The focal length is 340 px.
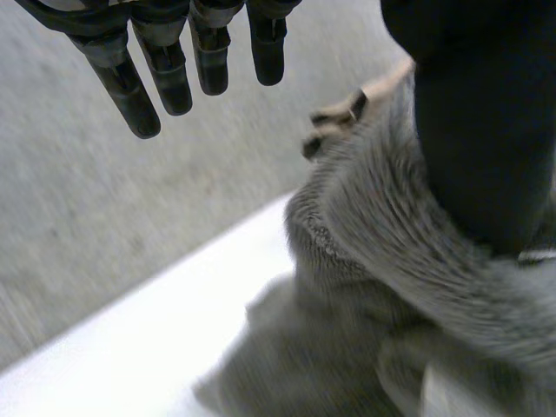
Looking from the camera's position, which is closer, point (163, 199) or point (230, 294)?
point (230, 294)

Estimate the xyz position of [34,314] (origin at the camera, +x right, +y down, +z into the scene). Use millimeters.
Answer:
(-369, 155, 509)

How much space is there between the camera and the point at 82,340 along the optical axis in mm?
478

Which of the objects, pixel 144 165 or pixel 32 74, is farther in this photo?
pixel 144 165

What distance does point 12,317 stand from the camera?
49.1 centimetres

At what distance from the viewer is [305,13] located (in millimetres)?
1122

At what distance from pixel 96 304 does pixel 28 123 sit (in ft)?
1.02

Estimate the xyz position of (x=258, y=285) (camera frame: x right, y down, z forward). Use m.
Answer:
(-0.026, 0.094, 0.433)

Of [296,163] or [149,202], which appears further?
[296,163]

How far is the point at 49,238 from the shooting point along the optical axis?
534mm

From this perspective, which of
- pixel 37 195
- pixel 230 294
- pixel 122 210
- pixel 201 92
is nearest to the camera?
pixel 230 294

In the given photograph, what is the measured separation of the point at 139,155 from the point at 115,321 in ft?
1.04

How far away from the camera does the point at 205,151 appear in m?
0.77

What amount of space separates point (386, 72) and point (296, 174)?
0.88m

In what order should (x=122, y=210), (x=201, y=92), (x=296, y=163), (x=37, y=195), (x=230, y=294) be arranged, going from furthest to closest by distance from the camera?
1. (x=296, y=163)
2. (x=201, y=92)
3. (x=122, y=210)
4. (x=37, y=195)
5. (x=230, y=294)

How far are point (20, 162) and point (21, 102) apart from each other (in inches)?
3.68

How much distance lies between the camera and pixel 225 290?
0.46 meters

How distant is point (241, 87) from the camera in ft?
2.88

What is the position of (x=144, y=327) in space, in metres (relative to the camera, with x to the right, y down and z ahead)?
(-0.175, 0.150, 0.441)

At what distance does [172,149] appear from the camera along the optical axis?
28.01 inches

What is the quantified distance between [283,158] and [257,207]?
0.18 meters

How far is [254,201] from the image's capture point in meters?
0.87

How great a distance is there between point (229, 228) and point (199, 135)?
0.739 ft
